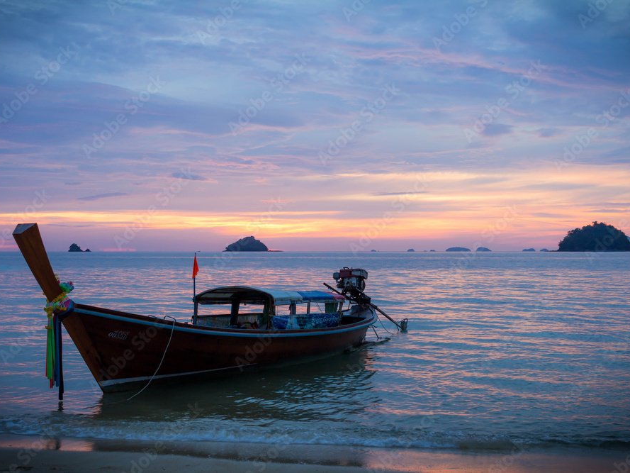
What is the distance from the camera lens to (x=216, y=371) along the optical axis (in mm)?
13303

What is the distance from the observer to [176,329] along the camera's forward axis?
1191 centimetres

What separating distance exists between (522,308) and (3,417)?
105 ft

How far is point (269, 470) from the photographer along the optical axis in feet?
24.6

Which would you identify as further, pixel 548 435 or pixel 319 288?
pixel 319 288

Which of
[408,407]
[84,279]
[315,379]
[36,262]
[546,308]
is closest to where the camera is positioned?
[36,262]

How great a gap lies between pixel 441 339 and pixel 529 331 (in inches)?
208

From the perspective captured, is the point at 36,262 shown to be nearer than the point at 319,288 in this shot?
Yes

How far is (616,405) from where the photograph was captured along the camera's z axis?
39.0ft

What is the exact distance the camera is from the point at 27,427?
970cm

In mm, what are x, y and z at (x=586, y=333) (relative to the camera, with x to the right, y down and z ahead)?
(13813, 4958, 22877)

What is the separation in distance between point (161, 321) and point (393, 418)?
6381 mm

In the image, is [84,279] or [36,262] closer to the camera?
[36,262]

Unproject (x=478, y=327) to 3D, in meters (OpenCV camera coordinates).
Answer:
(9.11, 5.07, 24.97)

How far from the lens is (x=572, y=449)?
29.7ft

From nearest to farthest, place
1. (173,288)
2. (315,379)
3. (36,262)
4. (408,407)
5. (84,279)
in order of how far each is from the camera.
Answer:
1. (36,262)
2. (408,407)
3. (315,379)
4. (173,288)
5. (84,279)

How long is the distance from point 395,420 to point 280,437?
3.00 m

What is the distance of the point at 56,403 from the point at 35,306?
995 inches

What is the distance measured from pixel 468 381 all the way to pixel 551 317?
1710 cm

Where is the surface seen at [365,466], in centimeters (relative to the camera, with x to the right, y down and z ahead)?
(88, 402, 779)

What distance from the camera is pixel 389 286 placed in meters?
52.2

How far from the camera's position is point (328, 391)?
13.4 meters

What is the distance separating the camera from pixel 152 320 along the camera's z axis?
11.5 metres
